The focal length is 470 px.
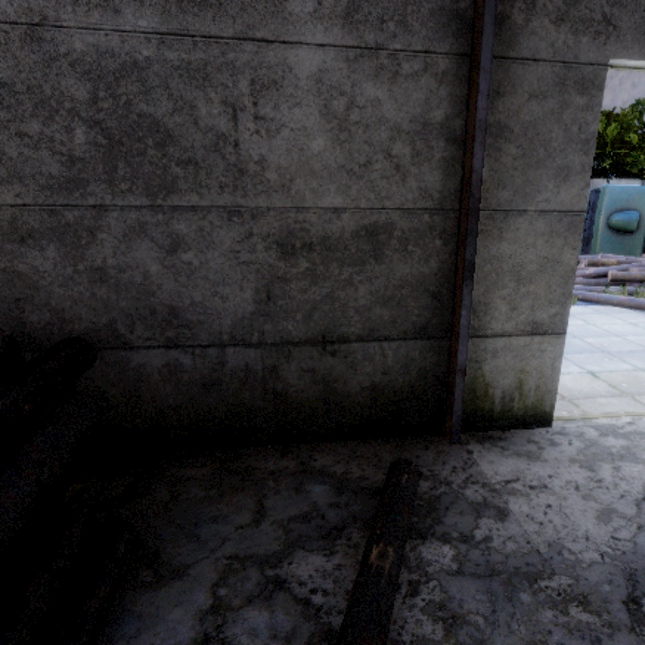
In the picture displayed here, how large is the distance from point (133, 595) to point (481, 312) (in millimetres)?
4017

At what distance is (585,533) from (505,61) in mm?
4261

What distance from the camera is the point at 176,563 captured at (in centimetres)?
356

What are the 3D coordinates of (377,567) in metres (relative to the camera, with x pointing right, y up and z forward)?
(0.36, -1.63, 2.98)

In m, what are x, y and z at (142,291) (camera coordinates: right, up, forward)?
(-1.68, 0.27, 4.75)

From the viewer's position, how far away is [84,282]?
185 inches

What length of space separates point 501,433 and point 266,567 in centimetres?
319

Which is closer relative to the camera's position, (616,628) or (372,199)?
(616,628)

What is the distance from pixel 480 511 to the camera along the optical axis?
3933 mm

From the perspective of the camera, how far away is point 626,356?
820cm

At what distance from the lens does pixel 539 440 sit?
511 centimetres

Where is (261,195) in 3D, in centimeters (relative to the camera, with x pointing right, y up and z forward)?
(-53, 115, 460)

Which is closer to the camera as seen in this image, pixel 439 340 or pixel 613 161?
pixel 439 340

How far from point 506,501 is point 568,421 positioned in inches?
82.2

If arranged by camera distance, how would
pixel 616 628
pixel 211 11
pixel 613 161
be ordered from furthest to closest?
1. pixel 613 161
2. pixel 211 11
3. pixel 616 628

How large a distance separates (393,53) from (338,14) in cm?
55

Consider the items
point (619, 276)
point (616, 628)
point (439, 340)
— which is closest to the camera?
point (616, 628)

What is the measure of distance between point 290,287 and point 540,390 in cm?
313

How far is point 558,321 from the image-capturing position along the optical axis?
16.6ft

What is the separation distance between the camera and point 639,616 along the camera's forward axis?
277 cm

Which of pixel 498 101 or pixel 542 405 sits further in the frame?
pixel 542 405

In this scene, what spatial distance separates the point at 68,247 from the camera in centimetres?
462

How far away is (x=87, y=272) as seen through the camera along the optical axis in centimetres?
468
